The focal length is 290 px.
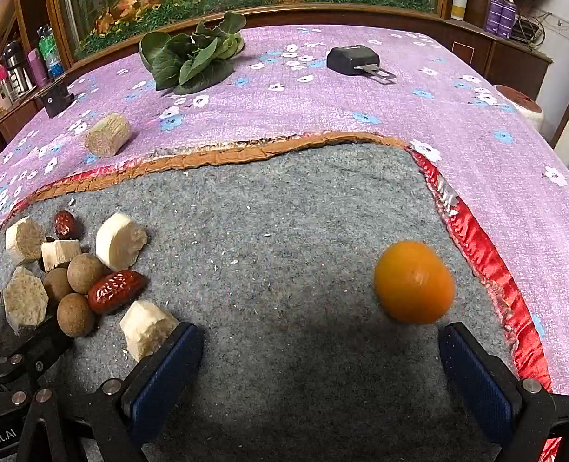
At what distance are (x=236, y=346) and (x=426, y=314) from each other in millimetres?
76

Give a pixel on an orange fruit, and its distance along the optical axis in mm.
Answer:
(413, 281), 93 mm

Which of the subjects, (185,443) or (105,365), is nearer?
(185,443)

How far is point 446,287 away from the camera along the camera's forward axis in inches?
3.61

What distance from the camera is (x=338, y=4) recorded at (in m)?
0.895

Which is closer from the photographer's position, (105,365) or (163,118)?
(105,365)

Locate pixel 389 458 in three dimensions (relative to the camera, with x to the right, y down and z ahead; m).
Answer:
(0.035, 0.082, 0.073)

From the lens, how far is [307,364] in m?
0.102

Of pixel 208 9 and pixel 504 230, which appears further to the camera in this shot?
pixel 208 9

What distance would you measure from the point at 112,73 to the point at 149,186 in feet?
1.657

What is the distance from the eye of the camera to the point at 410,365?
0.310 feet

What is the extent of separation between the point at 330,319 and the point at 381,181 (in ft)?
0.285

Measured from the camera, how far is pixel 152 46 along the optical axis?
0.880 feet

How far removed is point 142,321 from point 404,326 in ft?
0.340

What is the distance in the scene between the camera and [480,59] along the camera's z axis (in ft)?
2.889

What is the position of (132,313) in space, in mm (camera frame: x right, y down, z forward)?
(-60, 31, 97)

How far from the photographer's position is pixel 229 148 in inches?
7.21

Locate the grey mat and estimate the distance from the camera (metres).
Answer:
(293, 212), 0.148 metres

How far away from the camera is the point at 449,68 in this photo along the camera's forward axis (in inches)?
11.63
